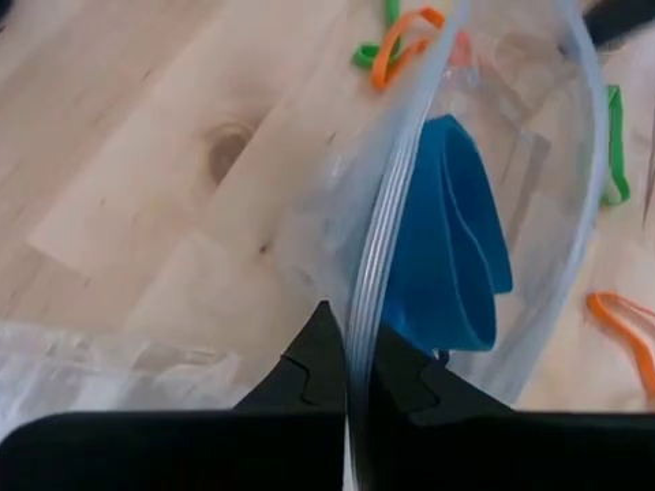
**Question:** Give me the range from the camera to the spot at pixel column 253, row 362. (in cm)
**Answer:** 16.6 centimetres

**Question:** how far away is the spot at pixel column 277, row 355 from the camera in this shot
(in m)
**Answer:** 0.169 metres

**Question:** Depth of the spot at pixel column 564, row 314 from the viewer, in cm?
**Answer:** 22.0 centimetres

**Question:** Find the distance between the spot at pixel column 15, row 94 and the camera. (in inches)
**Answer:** 6.3 inches

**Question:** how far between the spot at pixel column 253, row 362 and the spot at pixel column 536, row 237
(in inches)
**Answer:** 6.0 inches

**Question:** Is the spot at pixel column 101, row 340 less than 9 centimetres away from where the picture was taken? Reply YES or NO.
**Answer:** NO

